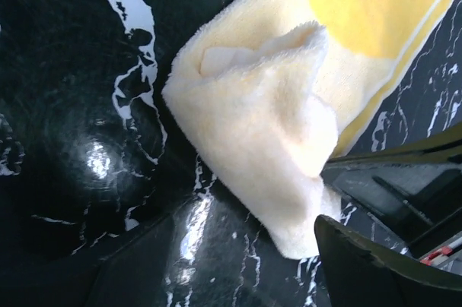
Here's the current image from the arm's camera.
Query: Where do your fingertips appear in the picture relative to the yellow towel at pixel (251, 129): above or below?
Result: Below.
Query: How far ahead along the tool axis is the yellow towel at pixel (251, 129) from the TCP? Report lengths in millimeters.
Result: ~21 millimeters.
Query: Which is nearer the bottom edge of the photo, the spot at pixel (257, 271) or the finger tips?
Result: The spot at pixel (257, 271).
